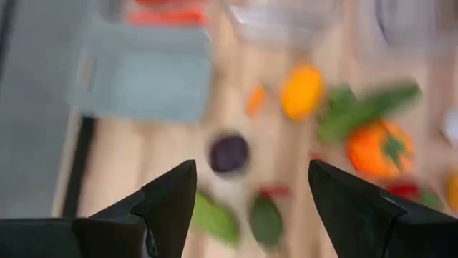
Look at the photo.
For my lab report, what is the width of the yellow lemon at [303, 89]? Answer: Something like 58 mm.
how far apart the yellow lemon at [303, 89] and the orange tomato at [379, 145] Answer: Somewhere around 123 mm.
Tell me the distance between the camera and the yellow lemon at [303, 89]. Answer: Roughly 327 mm.
